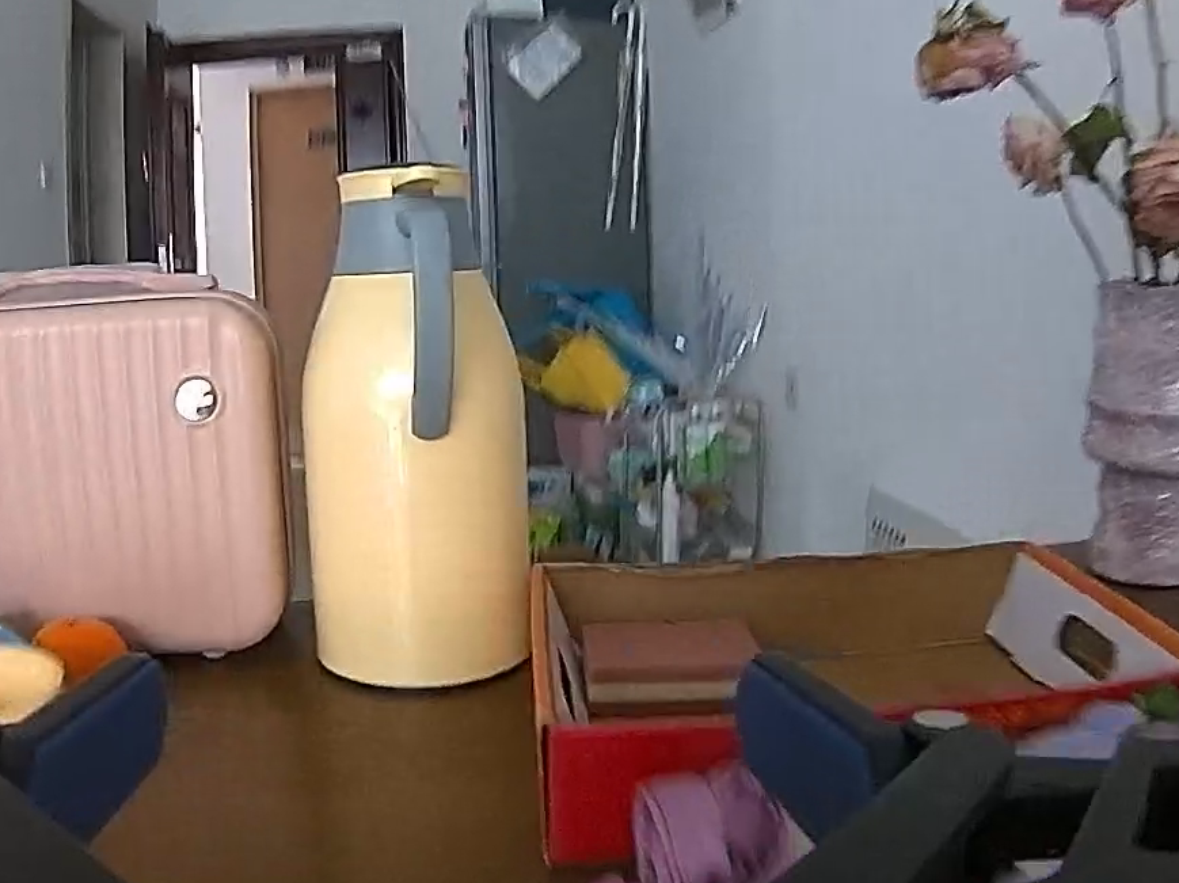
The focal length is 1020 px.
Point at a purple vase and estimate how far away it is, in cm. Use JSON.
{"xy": [1166, 345], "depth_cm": 63.7}
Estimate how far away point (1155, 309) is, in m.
0.641
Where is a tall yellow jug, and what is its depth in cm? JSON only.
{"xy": [411, 387], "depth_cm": 56.8}
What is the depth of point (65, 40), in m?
3.314
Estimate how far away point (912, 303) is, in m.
1.534
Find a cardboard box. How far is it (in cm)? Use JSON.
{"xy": [1000, 632], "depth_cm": 59.2}
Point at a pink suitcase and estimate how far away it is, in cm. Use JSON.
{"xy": [57, 442], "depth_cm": 60.5}
